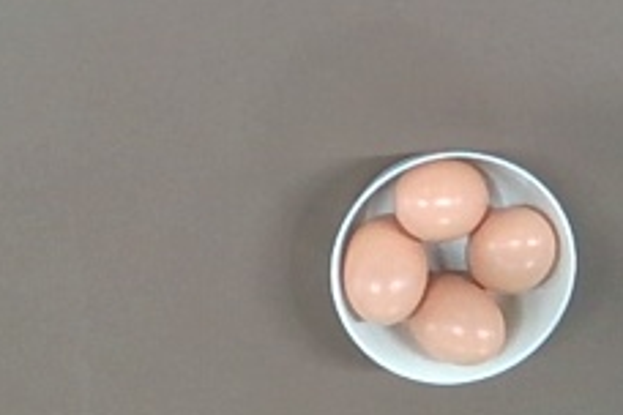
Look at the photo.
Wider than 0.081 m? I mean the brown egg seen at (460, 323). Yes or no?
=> no
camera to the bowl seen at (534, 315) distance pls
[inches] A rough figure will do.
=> 21
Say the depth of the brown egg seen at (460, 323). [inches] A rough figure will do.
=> 20
